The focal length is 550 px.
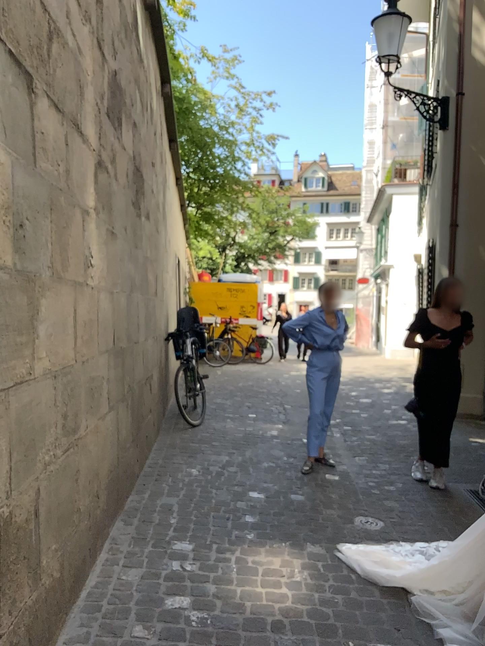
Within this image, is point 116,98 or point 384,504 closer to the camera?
point 116,98

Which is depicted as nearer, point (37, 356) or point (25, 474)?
point (25, 474)

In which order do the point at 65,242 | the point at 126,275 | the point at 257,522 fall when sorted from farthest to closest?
the point at 126,275
the point at 257,522
the point at 65,242

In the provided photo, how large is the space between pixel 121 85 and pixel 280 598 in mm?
3148

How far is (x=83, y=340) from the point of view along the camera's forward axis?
2498 mm

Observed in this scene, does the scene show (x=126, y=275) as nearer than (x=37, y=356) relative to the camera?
No

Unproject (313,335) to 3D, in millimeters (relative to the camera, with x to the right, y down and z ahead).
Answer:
(581, 121, 4551)

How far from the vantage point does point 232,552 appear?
113 inches

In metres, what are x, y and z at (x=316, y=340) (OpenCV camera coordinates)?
(0.60, 0.16, 4.55)

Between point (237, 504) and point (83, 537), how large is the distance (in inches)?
51.1

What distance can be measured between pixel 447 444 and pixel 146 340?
8.34 feet

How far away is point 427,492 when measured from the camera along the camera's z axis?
4.09m

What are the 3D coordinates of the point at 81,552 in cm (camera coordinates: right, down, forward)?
(-73, 103, 243)

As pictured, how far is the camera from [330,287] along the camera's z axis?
4.74m

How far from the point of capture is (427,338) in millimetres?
4195

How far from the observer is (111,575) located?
256cm

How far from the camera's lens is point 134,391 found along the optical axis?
3895 millimetres

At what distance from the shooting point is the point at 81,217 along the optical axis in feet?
8.12

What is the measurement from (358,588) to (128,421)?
1844mm

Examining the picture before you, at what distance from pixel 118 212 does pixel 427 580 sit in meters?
2.66

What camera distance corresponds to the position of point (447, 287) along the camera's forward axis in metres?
4.16

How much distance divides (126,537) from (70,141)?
205cm

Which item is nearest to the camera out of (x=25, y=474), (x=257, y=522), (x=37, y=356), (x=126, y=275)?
(x=25, y=474)
